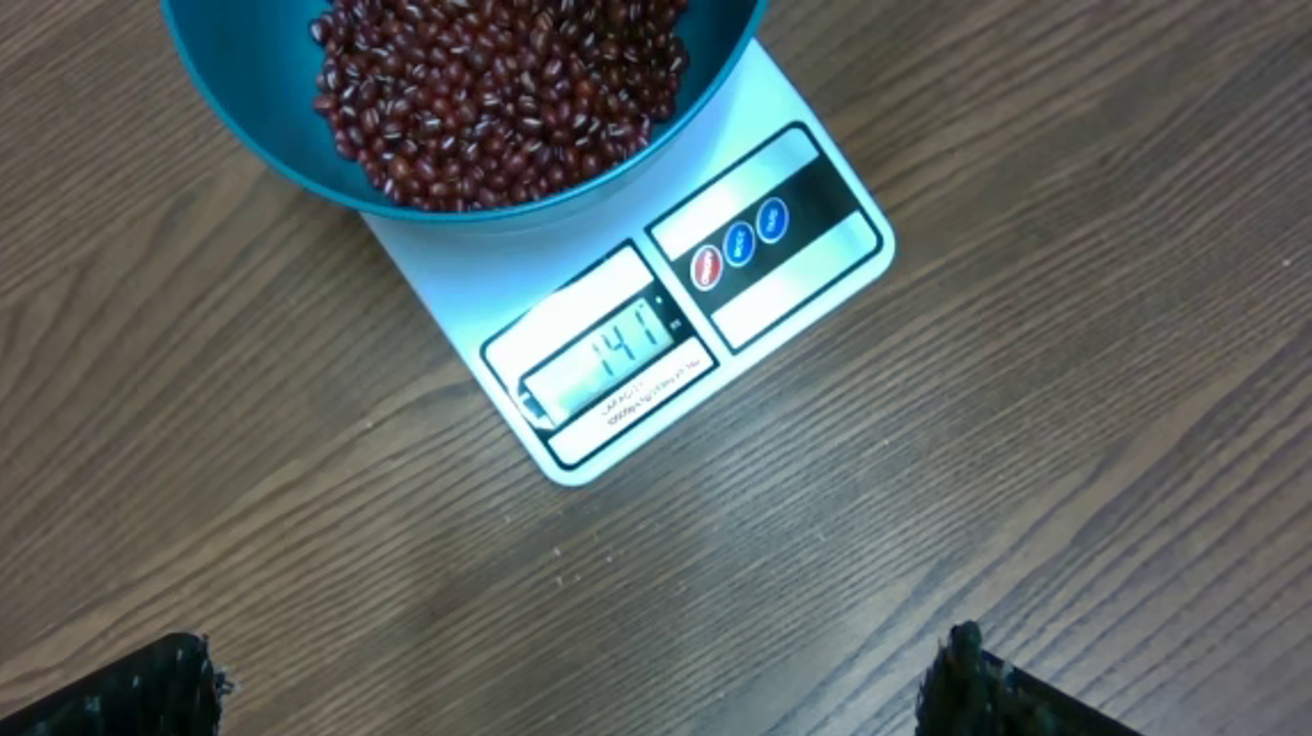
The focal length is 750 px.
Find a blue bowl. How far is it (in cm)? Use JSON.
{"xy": [248, 49], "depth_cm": 22.4}
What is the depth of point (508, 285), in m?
0.27
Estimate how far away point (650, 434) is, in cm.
26.9
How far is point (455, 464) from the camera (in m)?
0.29
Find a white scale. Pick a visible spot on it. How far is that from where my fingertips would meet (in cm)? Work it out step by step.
Where the fingertips would meet: at (574, 678), depth: about 9.5 cm
White scale: at (611, 308), depth: about 26.6 cm
Ahead = object depth - fingertip depth = 26.6 - 9.5 = 17.1 cm
Right of the fingertips: about 1.1 cm
Down from the fingertips: about -7.2 cm
Total distance = sqrt(ahead^2 + right^2 + down^2) = sqrt(17.1^2 + 1.1^2 + (-7.2)^2) = 18.6 cm
